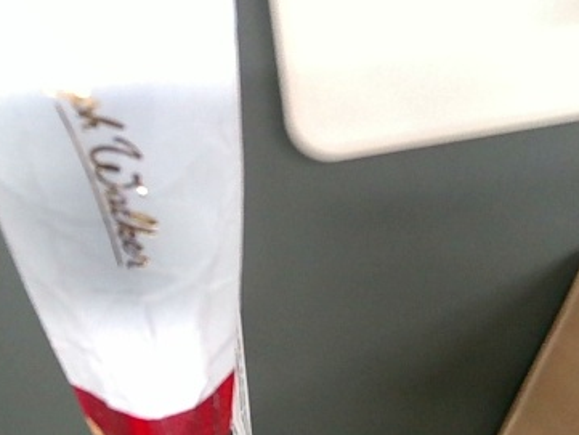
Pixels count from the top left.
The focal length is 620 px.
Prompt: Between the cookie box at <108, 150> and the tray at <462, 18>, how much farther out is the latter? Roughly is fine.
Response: 0.37m

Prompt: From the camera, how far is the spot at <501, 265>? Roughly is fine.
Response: 0.52m

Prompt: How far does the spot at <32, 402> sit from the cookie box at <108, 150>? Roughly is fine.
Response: 0.46m

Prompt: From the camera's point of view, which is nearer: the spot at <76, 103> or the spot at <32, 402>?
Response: the spot at <76, 103>

